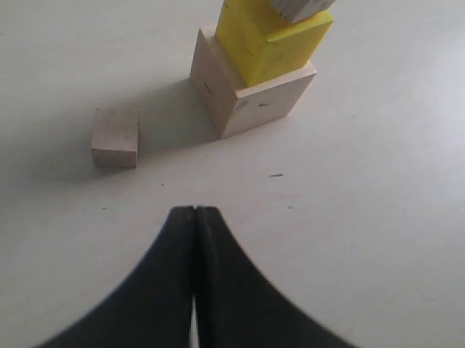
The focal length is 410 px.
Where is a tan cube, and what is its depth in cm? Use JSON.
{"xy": [238, 108], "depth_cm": 35.7}
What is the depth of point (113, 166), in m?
0.381
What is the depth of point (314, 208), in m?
0.388
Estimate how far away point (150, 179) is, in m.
0.381
